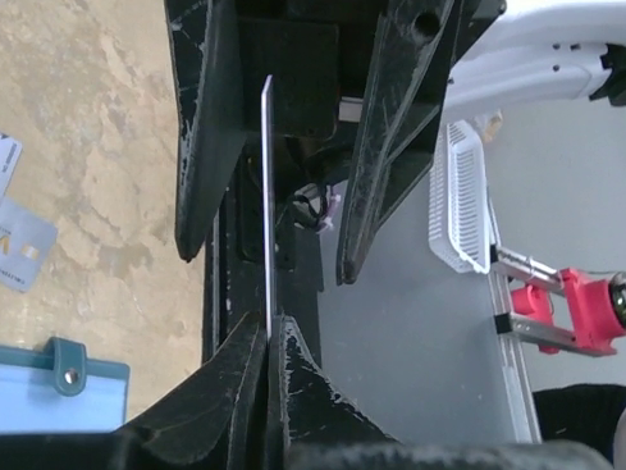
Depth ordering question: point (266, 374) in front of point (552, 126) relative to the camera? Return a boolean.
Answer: true
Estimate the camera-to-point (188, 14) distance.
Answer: approx. 16.9 centimeters
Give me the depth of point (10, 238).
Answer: approx. 36.5 centimeters
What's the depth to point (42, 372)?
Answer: approx. 34.5 centimeters
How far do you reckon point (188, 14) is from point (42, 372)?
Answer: approx. 27.1 centimeters
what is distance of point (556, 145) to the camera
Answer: approx. 256.4 centimeters
